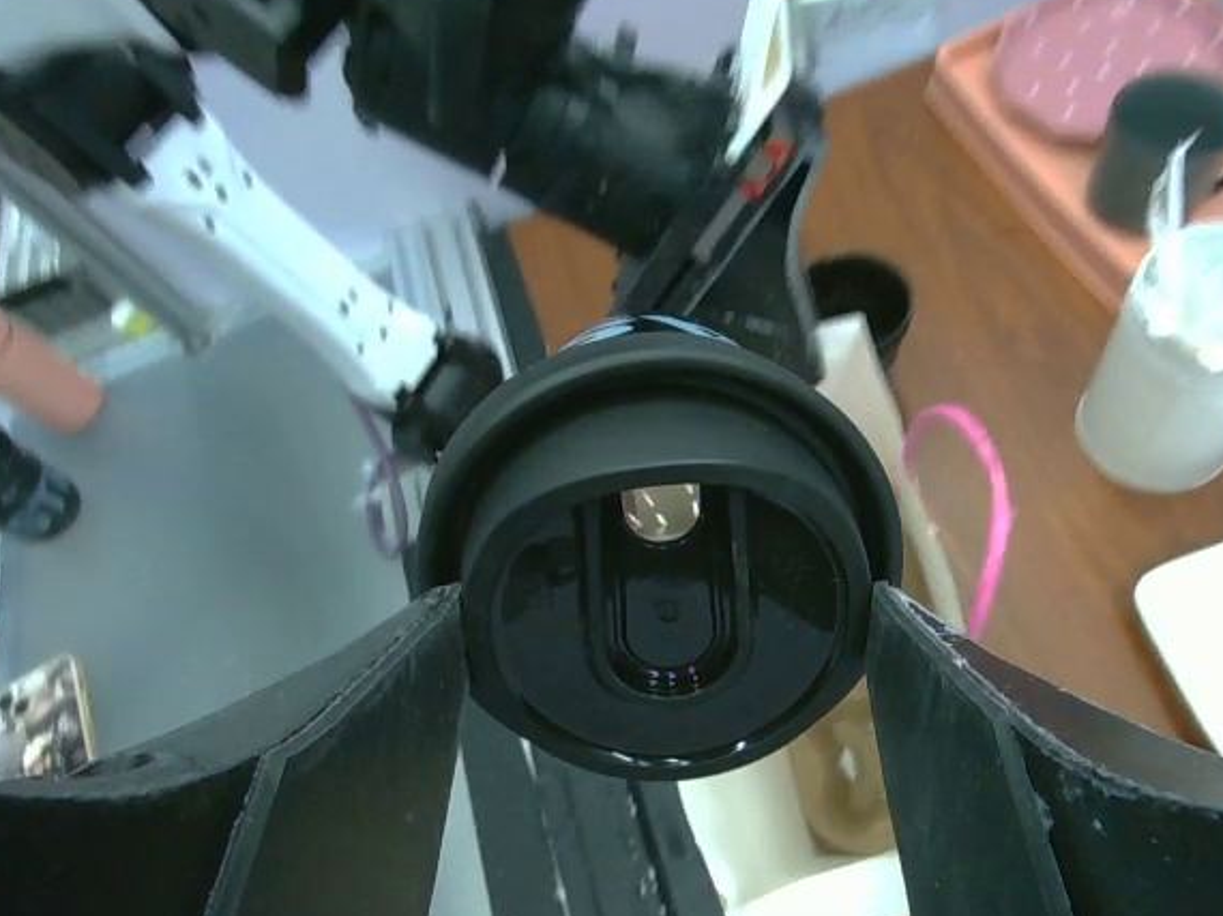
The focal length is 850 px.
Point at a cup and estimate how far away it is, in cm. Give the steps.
Location: (1163, 108)
Endpoints: (1138, 81), (1207, 197)
Apparent size = √((1207 - 1138)² + (197 - 81)²) = 135 px
Physical size ≈ 10.0 cm
Distance = focal length × physical size / apparent size = 850 × 10.0 / 135 = 63.0 cm
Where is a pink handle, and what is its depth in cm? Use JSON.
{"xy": [949, 412], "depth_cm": 64.5}
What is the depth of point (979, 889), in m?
0.087
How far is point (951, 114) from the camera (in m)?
0.776
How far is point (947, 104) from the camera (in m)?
0.779
